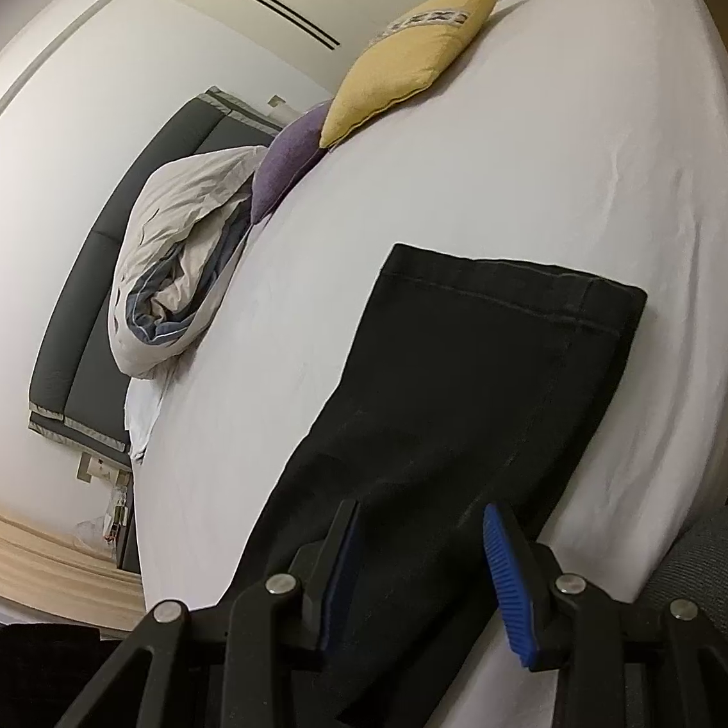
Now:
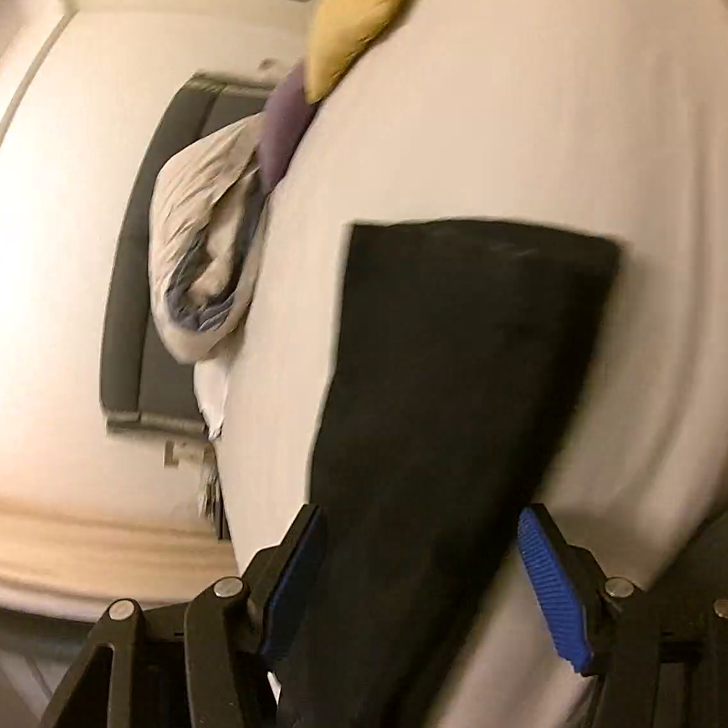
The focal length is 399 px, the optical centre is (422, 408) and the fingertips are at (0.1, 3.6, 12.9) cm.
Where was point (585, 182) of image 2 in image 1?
[616, 251]
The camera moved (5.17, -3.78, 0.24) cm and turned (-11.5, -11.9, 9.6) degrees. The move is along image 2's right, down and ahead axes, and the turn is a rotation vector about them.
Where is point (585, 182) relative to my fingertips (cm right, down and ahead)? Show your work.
In image 1: (616, 251)
Lens distortion: noticeable, but triangulation still works here
Without the rotation = (616, 251) rotated by (11.5, 11.9, -9.6) degrees = (720, 68)
Disparity in x = 720 - 585 = 135 px
Pixels from centre = 720 - 422 = 298 px
Depth = (focal length · move right - pixels from centre · move ahead) / disparity = (399 · 5.17 - 298 · 0.24) / 135 = (2062.83 - 71.52) / 135 = 1991.31 / 135 = 14.8 cm
Right of the camera ≈ 7.3 cm
Down from the camera ≈ -10.3 cm
From the fingertips = (right, down, depth) - fingertips = (7.3, -10.3, 14.8) - (0.1, 3.6, 12.9) = (7.2, -13.9, 1.9) cm
Between the fingers? no
